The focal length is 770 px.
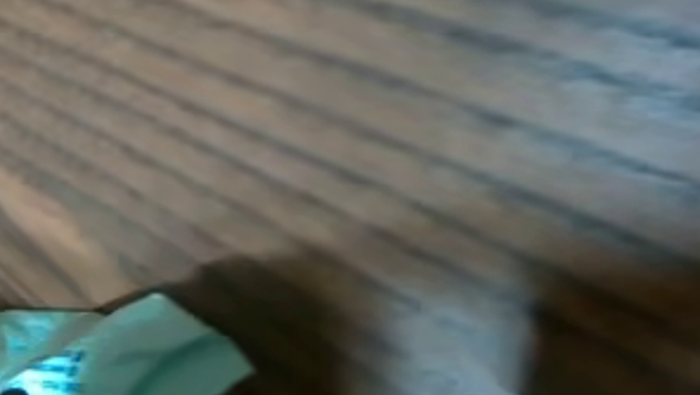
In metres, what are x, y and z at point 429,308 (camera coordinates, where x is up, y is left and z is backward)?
(-0.016, -0.011, -0.113)

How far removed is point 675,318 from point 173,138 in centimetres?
8.0

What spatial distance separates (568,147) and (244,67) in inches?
1.97

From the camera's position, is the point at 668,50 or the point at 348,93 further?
the point at 348,93

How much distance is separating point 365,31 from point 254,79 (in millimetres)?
21

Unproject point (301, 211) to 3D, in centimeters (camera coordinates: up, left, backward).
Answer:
(-0.2, 0.8, -12.0)

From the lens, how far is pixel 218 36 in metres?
0.120

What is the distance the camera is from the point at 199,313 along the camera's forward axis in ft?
0.444

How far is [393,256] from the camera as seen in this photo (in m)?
0.114

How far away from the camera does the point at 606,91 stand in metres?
0.094

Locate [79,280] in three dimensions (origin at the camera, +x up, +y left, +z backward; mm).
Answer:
(-17, 54, -150)

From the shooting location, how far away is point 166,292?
13.8 centimetres

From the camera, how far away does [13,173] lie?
0.505 feet

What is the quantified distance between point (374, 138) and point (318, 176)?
0.038ft

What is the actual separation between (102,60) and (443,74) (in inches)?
2.56

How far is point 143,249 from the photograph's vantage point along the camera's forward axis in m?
0.139

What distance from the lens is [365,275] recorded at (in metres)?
0.117

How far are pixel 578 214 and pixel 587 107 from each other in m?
0.013

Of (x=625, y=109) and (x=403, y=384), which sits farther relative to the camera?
(x=403, y=384)

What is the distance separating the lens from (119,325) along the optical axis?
4.77 inches

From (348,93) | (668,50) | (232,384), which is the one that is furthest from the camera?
(232,384)

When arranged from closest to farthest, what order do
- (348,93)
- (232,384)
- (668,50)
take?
1. (668,50)
2. (348,93)
3. (232,384)

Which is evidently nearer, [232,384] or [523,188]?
[523,188]
